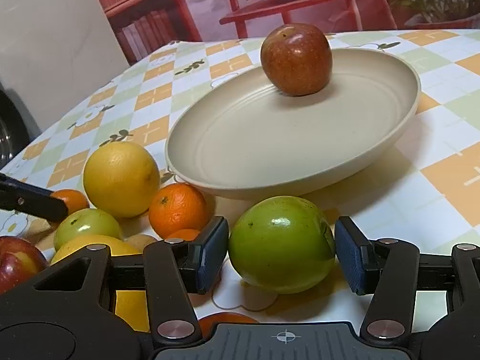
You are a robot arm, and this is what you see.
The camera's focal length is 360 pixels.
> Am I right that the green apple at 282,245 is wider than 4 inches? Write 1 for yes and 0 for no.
0
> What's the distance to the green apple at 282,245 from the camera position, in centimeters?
12.4 centimeters
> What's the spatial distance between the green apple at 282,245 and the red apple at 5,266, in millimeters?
172 millimeters
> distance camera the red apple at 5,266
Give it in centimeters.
15.5 centimeters
